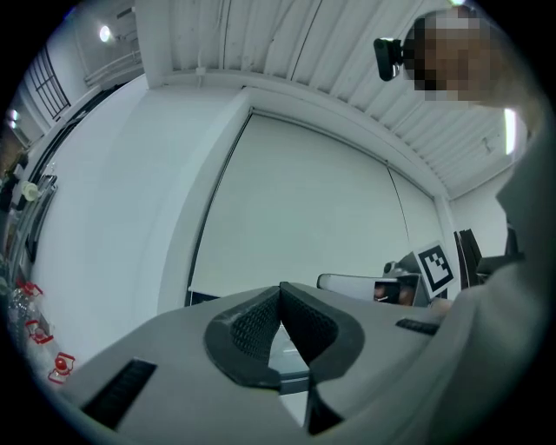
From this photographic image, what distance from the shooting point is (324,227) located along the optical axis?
73.4 centimetres

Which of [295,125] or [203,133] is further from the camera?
[295,125]

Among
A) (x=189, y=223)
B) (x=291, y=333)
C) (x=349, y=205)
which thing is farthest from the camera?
(x=349, y=205)

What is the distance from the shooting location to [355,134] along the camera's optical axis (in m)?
1.075

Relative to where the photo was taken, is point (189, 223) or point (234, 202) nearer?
point (189, 223)

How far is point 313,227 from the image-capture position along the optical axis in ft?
2.353

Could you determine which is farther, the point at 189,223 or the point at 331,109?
the point at 331,109

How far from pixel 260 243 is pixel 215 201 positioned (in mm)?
324

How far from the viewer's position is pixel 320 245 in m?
0.690

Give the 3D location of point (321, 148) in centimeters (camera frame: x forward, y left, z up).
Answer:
(99.2, -35.9, 62.3)

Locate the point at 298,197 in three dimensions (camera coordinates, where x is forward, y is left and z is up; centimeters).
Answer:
(76.1, -11.8, 14.2)

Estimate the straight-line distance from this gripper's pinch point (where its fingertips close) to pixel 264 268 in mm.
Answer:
512

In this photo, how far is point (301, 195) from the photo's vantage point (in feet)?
2.532

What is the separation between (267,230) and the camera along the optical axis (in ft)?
2.143

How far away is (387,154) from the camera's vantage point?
1.174 meters

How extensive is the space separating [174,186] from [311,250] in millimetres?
695

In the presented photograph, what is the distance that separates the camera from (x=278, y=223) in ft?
2.228

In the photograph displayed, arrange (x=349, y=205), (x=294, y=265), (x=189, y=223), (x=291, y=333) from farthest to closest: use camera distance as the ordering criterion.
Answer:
(x=349, y=205), (x=294, y=265), (x=189, y=223), (x=291, y=333)

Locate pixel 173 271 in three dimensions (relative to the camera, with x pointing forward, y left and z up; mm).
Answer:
(387, 386, -184)

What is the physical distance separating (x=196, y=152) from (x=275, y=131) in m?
0.707

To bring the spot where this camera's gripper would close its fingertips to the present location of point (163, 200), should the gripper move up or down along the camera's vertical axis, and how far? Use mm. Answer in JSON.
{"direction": "up", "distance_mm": 133}

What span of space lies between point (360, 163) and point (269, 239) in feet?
3.722

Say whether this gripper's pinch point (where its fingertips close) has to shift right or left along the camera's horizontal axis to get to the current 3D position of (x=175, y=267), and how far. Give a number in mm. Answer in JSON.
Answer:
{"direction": "left", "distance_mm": 395}

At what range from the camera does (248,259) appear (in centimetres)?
58.8

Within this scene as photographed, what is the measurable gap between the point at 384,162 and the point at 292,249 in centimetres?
154.5

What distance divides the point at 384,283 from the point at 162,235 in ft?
1.887

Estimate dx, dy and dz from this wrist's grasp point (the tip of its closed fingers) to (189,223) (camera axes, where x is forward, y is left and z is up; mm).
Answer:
(371, 375, 44)
